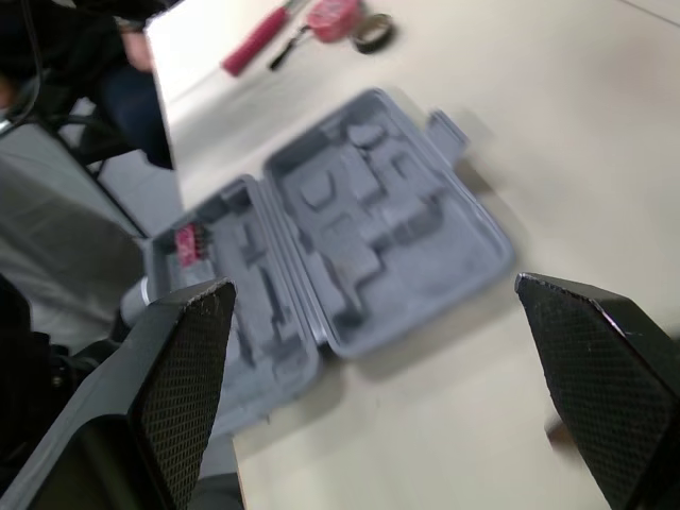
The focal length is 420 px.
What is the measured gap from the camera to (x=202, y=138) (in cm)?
46.5

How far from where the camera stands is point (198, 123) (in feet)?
1.58

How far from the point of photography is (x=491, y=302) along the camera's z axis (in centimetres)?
24.3

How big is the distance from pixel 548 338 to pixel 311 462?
196mm

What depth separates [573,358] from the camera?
7.8cm

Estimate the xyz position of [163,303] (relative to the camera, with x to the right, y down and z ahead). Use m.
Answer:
(-0.033, 0.009, 0.076)

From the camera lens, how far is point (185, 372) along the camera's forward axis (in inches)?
2.75

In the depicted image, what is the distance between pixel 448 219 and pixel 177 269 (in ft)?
0.79

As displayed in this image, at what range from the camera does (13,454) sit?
9.65 inches

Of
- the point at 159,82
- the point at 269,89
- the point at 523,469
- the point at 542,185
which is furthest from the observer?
the point at 159,82

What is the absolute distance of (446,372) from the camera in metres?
0.24

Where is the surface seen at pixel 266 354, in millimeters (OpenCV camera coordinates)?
(-51, 67, 278)

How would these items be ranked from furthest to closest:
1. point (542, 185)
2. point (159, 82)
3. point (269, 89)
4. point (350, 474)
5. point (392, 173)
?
point (159, 82)
point (269, 89)
point (392, 173)
point (542, 185)
point (350, 474)

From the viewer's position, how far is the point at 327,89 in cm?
40.8

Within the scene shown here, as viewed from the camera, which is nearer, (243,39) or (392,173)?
(392,173)

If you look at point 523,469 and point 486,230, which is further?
point 486,230

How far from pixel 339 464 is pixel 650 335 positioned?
207 mm

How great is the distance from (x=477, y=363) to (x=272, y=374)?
0.424ft

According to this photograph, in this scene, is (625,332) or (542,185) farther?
(542,185)

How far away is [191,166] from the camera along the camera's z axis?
44.8 centimetres

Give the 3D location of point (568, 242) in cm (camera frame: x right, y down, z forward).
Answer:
(13.2, -0.7, 24.1)

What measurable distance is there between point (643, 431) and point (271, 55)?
0.51m

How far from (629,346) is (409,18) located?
428 mm
